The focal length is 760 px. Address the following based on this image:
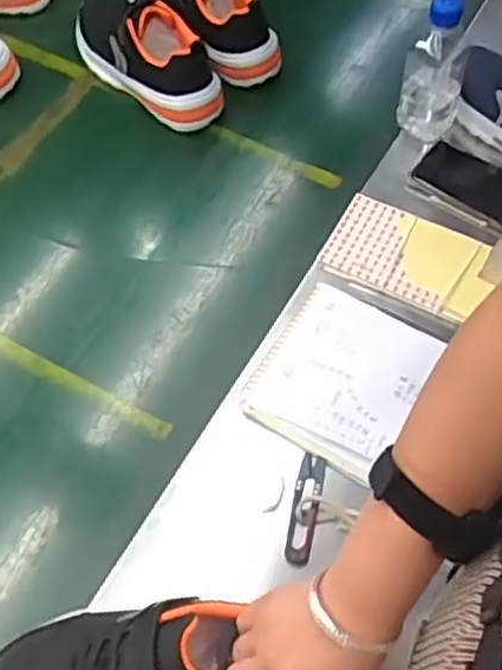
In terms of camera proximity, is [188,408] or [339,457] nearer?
[339,457]

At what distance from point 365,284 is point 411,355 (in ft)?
0.31

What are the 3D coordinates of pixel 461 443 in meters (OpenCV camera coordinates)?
(0.116, 0.060, 0.414)

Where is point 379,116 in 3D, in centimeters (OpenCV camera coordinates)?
(19.7, -33.5, 114.2)

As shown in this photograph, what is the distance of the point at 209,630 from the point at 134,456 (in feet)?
0.84

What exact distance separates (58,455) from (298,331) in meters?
0.26

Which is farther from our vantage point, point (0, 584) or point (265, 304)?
point (265, 304)

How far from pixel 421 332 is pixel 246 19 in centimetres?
45.5

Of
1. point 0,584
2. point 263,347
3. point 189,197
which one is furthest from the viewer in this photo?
point 189,197

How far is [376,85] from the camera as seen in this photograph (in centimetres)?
108.6

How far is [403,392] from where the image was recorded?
697 millimetres

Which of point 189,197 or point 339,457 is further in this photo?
point 189,197

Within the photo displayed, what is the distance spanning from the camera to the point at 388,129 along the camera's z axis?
116.6 centimetres

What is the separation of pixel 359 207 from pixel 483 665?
54.4 cm

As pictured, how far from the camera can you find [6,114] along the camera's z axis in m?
0.97

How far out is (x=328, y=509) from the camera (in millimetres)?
648

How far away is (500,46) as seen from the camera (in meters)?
1.08

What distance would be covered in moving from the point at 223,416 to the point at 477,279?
11.76 inches

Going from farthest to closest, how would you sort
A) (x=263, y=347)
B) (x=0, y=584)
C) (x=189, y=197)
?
(x=189, y=197) → (x=263, y=347) → (x=0, y=584)

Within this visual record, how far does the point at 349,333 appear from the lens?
2.393 feet

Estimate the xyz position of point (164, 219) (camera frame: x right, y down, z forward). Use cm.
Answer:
(-9.0, -12.3, 81.3)

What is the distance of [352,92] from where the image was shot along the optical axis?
1090 millimetres

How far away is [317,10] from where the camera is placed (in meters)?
1.27
